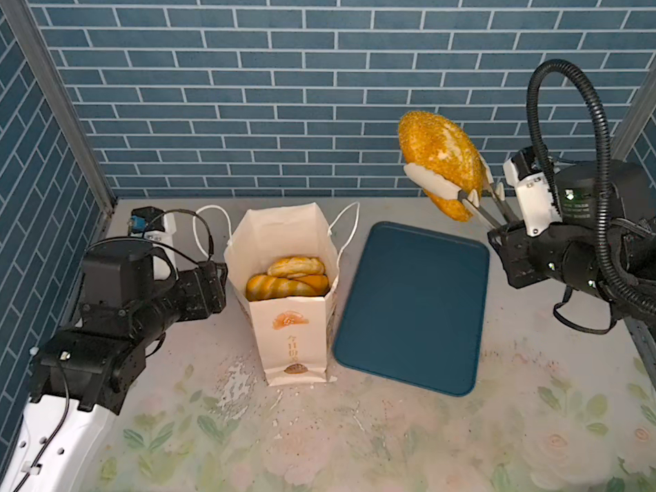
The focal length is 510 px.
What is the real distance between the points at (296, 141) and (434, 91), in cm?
32.5
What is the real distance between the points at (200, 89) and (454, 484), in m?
0.888
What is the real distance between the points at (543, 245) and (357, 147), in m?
0.697
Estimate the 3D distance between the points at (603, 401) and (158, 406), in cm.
80.6
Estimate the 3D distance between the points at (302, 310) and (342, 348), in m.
0.251
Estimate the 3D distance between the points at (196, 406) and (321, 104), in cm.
65.4
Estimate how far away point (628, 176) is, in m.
0.415
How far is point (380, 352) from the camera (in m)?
0.970
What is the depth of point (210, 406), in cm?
91.5
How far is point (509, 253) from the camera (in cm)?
54.8
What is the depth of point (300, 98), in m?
1.075
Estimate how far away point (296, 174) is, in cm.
123.9
